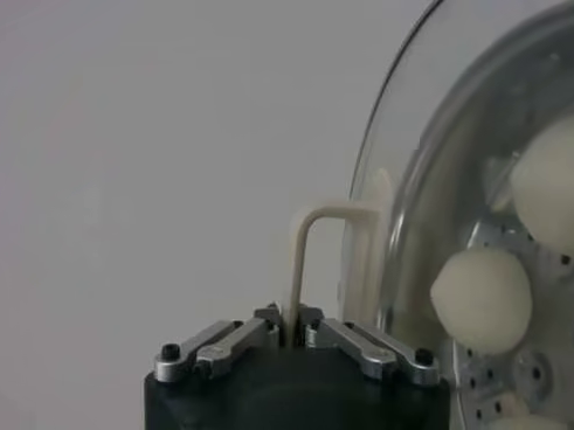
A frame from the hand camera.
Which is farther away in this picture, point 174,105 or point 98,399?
It's point 98,399.
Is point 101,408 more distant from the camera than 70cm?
no
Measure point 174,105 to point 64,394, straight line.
They're about 43.4cm apart.
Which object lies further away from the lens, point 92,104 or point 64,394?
It would be point 64,394.
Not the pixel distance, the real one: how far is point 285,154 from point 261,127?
I get 4.5cm.
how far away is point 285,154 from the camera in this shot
Close to 48.5cm.
